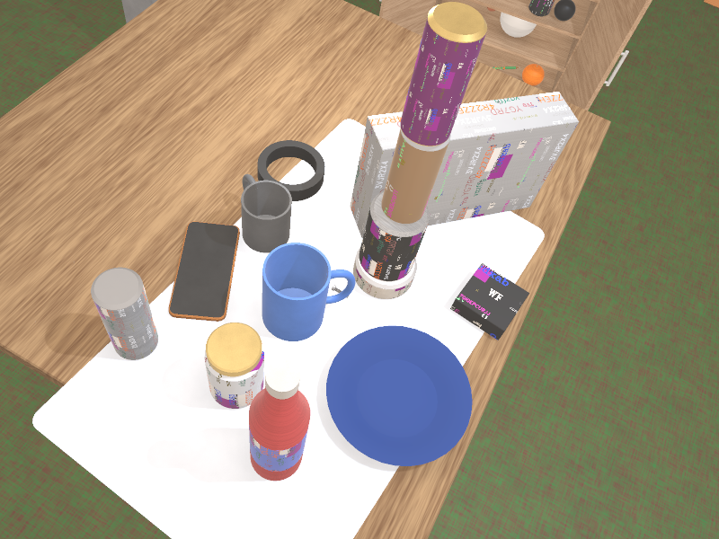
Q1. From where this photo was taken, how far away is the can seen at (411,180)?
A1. 26.9 inches.

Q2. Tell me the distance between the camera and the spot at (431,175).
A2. 26.9 inches.

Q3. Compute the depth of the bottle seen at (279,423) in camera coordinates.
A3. 22.9 inches.

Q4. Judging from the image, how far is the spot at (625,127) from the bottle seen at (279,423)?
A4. 83.5 inches.

